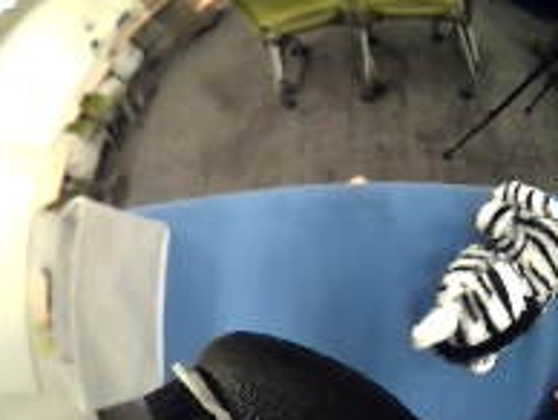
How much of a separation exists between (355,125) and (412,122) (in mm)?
280

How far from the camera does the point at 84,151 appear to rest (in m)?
2.078

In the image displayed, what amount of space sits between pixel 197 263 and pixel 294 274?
0.168 meters

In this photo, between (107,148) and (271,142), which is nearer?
(271,142)

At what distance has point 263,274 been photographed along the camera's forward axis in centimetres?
28.9

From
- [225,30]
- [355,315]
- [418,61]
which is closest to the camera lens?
[355,315]

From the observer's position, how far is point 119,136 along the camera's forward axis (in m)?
2.281

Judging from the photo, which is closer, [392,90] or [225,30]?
[392,90]

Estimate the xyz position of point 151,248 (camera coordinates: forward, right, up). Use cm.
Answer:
(33.8, -21.7, -6.4)

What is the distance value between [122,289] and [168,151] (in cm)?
165.5

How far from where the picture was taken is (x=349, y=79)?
116.6 centimetres

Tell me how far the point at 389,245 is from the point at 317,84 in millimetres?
1290

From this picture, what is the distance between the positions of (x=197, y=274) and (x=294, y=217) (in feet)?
0.606

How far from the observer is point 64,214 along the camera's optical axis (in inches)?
12.48

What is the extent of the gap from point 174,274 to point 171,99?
2.203 meters

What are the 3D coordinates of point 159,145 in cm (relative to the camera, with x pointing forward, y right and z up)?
(176.0, -102.9, 59.1)

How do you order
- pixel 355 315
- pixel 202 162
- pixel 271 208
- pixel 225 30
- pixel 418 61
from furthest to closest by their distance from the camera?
pixel 225 30, pixel 202 162, pixel 418 61, pixel 271 208, pixel 355 315

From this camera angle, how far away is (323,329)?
0.239 meters

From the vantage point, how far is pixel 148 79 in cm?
246.8

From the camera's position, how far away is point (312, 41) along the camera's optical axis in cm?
139.3

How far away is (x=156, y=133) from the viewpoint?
1.855 m

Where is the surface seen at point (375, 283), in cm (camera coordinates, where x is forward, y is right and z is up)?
(23.2, 10.9, -8.0)

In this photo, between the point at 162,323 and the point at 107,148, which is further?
the point at 107,148
